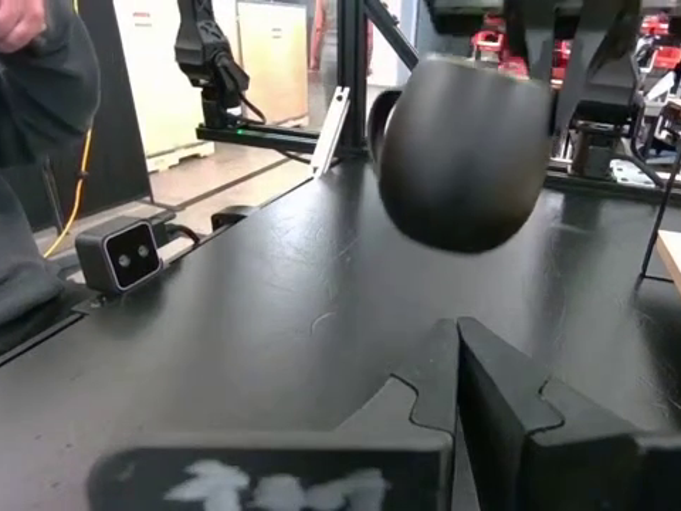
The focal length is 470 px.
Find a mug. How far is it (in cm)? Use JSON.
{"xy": [458, 151], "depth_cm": 23.1}
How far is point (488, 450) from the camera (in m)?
0.07
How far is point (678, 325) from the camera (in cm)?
34.4
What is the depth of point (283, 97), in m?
3.54
